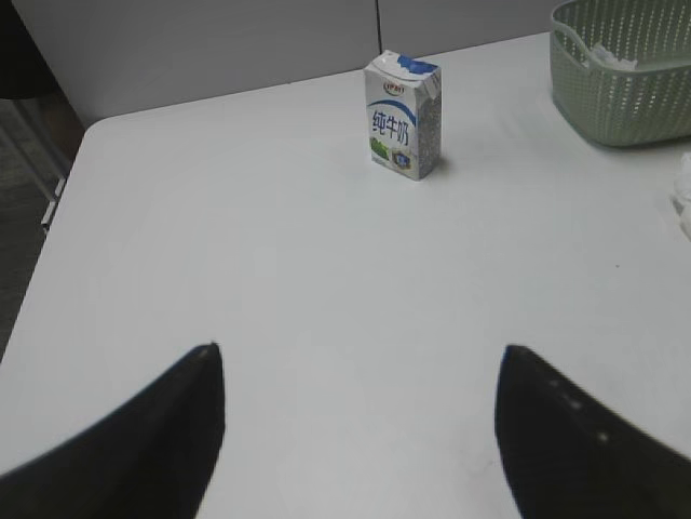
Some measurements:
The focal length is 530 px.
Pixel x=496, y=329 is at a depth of 15.3 inches.
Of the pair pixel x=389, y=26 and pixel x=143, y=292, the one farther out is pixel x=389, y=26.
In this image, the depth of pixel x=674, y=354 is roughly 14.1 inches.
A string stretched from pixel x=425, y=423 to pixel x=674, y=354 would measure 6.8 inches.
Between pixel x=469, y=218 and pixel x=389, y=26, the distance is 12.1 inches.
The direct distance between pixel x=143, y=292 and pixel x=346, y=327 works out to 7.1 inches.
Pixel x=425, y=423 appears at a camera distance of 13.7 inches.
